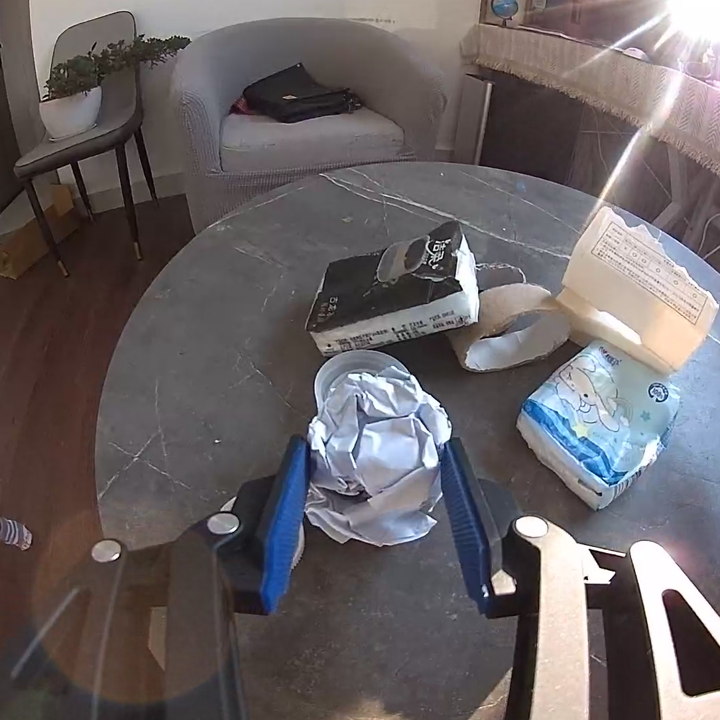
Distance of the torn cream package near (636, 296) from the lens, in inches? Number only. 6.2
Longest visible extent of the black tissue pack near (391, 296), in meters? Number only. 0.079
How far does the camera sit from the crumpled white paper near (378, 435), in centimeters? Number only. 11.3
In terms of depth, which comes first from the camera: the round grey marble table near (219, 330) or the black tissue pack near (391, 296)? black tissue pack
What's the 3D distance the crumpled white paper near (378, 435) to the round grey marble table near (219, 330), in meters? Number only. 0.123
